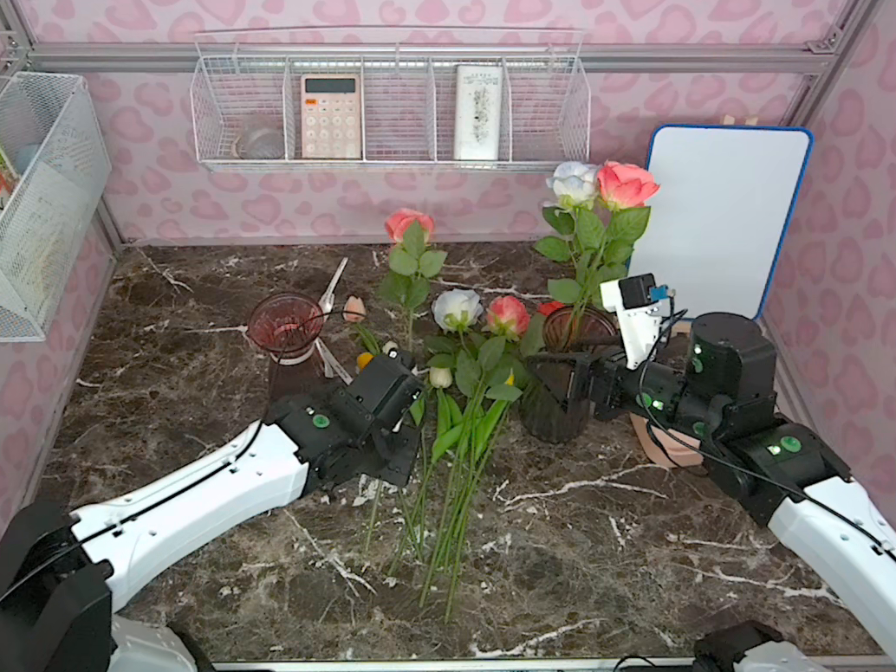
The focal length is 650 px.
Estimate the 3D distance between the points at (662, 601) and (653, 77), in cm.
76.2
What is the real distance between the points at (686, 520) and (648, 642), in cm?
17.5
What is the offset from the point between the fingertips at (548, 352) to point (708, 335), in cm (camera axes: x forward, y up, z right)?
-16.8, 3.0, 10.0
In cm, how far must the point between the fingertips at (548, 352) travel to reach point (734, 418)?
21.4
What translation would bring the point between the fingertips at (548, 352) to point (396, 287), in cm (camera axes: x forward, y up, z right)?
18.5, 7.6, -17.2
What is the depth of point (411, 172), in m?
1.157
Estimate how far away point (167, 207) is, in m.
1.210
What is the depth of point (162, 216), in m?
1.226
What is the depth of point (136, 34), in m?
0.962
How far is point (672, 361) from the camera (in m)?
1.056
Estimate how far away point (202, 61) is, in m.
0.938
